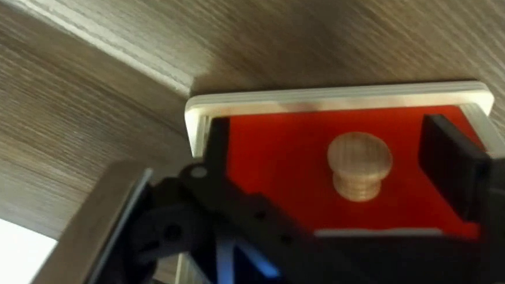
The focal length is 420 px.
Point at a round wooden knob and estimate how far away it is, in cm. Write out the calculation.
Position in the image: (359, 156)
Edge pixels: (354, 132), (368, 200)
Apparent size = √((368 - 354)² + (200 - 132)²) = 69 px
True size ≈ 2.8 cm
Distance from the camera = focal length · true size / apparent size = 420 · 2.8 / 69 = 17.0 cm
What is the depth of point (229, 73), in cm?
21.0
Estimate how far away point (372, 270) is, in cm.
8.4
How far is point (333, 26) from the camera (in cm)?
19.4
